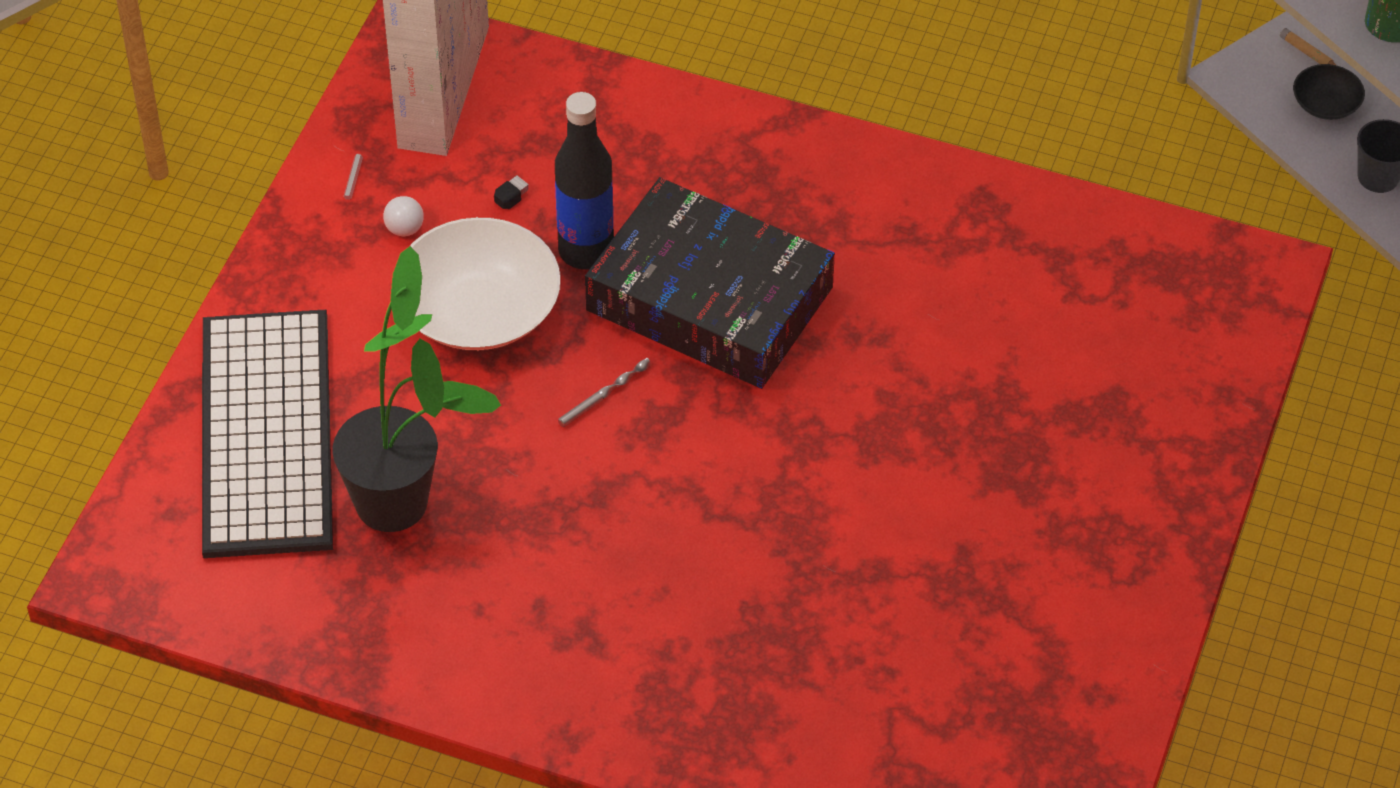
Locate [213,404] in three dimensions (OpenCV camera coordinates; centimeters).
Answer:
(-50.0, 1.1, 359.3)

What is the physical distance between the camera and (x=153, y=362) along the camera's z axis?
4780 millimetres

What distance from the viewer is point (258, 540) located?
3.494 meters

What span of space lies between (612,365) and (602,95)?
0.378m

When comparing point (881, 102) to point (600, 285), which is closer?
point (600, 285)

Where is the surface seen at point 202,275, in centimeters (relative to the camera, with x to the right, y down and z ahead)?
(-69.3, -16.5, 487.2)

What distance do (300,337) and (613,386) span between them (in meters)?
0.333

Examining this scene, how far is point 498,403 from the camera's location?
11.275ft

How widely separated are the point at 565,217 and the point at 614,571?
1.334 ft

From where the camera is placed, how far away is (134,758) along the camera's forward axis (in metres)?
4.400

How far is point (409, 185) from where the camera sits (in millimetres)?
3794

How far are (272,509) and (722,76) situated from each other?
175.2 centimetres

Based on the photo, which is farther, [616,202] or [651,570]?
[616,202]

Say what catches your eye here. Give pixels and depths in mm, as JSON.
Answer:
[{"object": "ball", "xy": [403, 216], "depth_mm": 3719}, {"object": "bowl", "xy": [484, 282], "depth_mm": 3708}]

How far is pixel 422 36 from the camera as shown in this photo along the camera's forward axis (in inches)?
144.57

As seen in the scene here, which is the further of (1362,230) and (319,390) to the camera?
(1362,230)

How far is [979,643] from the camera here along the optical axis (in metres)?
3.439

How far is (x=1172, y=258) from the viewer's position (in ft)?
12.257
